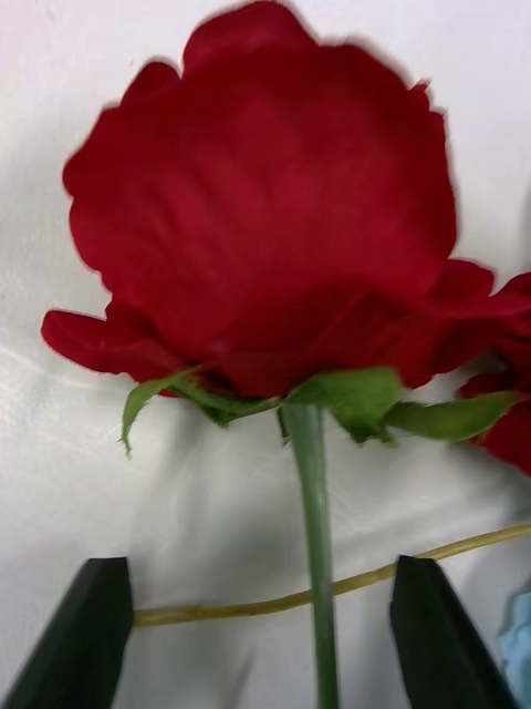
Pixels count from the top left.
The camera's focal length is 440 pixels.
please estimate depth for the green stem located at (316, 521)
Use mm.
About 127mm.
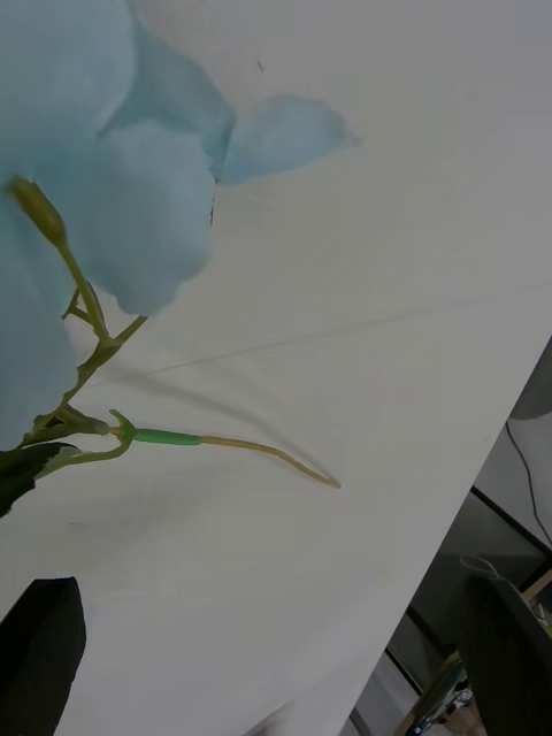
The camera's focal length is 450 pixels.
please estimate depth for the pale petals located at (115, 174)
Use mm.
About 112mm.
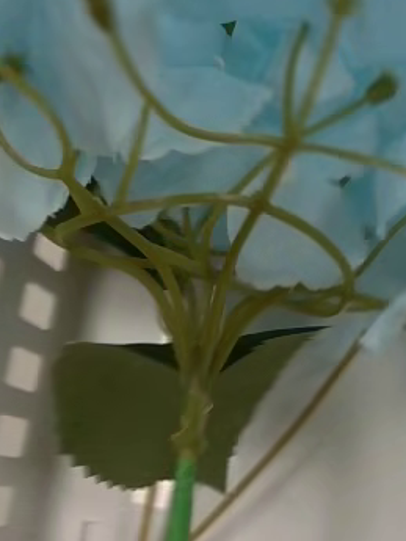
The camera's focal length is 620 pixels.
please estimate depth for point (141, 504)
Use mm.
About 226mm.
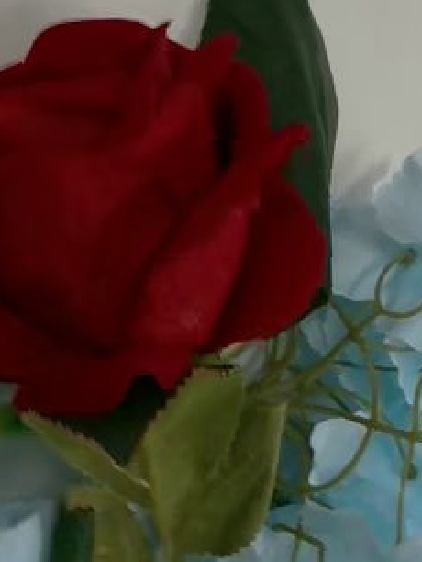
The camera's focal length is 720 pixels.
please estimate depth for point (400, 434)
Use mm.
About 197mm.
